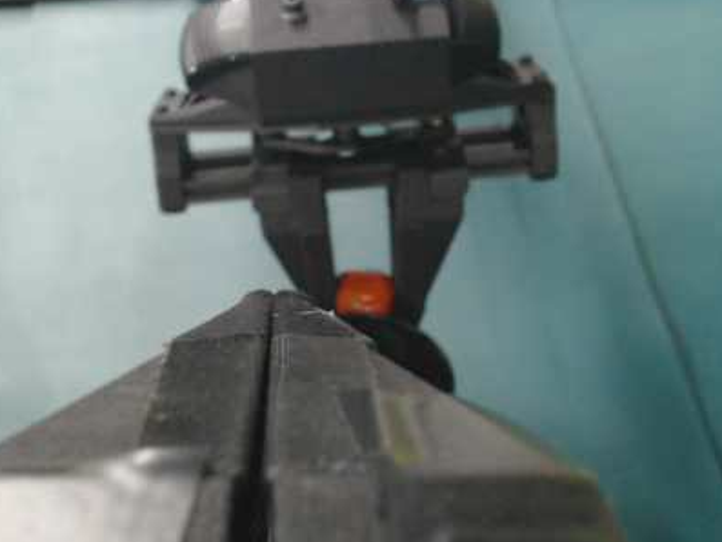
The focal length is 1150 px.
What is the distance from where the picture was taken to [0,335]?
0.54 meters

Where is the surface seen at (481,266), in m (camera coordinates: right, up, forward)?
(0.059, 0.002, 0.562)

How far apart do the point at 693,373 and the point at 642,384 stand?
24 mm

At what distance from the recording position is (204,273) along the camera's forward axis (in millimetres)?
569

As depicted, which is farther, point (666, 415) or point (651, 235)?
point (651, 235)

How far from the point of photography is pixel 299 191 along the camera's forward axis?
15.35 inches

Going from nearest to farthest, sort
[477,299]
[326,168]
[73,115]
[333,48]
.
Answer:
1. [333,48]
2. [326,168]
3. [477,299]
4. [73,115]

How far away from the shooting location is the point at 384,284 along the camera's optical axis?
439 mm

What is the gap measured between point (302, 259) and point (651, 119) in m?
0.32

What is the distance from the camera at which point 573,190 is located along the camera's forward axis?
60.6 cm

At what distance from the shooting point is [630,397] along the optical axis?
48.8 centimetres

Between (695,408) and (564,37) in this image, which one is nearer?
(695,408)

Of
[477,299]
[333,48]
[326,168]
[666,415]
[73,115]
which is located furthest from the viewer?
[73,115]

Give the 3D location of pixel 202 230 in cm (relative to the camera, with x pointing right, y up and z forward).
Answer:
(-8.3, 2.1, 59.7)

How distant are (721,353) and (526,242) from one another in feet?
0.38

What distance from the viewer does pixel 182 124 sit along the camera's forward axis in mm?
375

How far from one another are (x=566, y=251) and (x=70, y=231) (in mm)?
258

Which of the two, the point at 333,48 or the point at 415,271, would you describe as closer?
the point at 333,48

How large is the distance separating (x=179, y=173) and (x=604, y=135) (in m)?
0.33

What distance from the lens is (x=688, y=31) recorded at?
0.73 m

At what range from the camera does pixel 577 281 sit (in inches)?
21.62

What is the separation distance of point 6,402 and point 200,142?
0.708 ft

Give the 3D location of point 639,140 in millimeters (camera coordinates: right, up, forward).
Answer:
(154, 72, 639)
